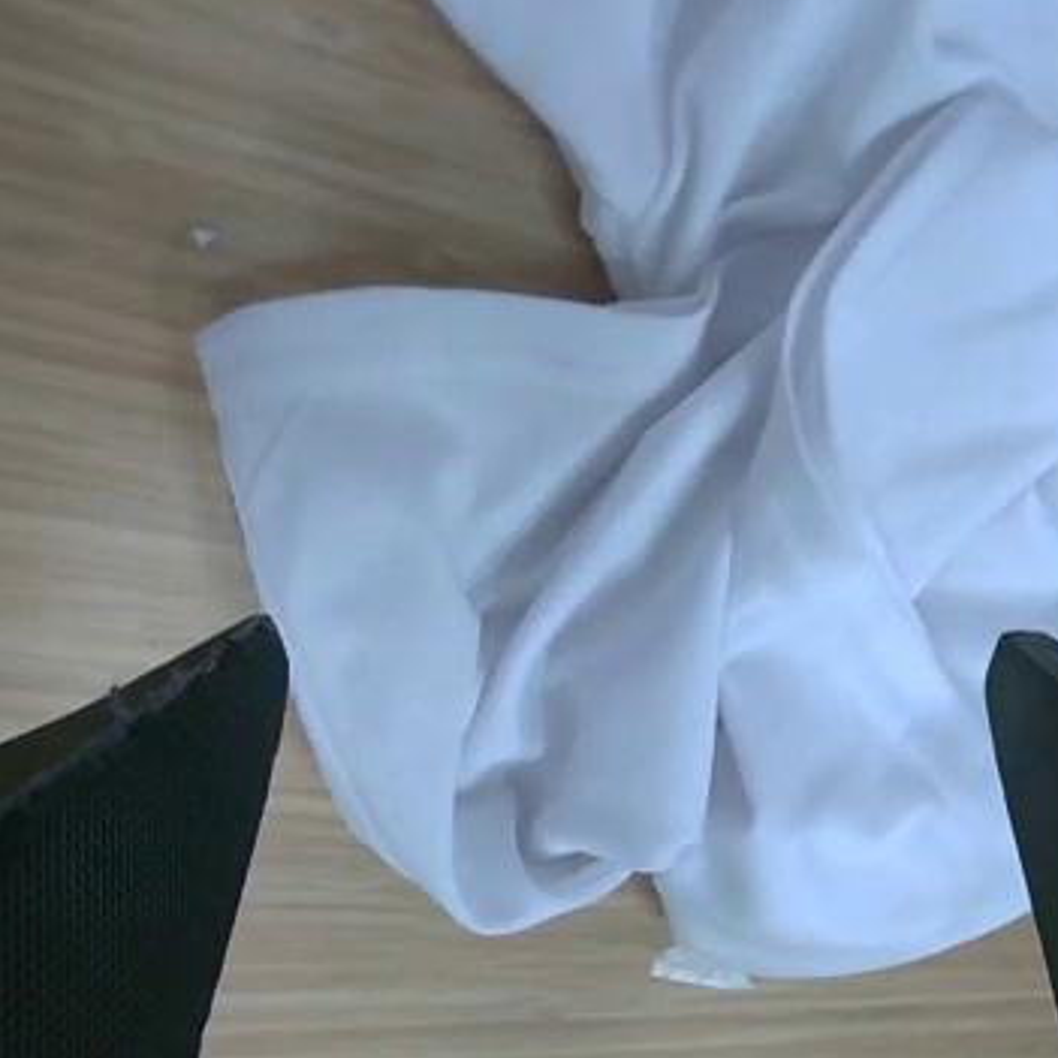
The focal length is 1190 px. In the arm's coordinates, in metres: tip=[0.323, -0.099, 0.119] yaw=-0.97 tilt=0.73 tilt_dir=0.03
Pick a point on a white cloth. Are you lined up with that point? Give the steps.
White cloth: at (926, 82)
Spot straight below the gripper: (449, 492)
Error right in the image ≈ 0.086 m
Error up in the image ≈ 0.074 m
Image right, in the arm's axes = (cos(yaw), sin(yaw)) = (cos(-0.97), sin(-0.97)) = (0.565, -0.825)
Image up, in the arm's axes = (-sin(yaw), cos(yaw)) = (0.825, 0.565)
Move = error right · image right + error up · image up = 0.086 · (0.565, -0.825) + 0.074 · (0.825, 0.565) = (0.110, -0.029) m
Target = tip + move = (0.323, -0.099) + (0.110, -0.029) = (0.433, -0.128) m
Distance to move = √(0.110² + (-0.029)²) = 0.114 m
Lined up (within 0.02 m)? 0.114 ≥ 0.02, so no
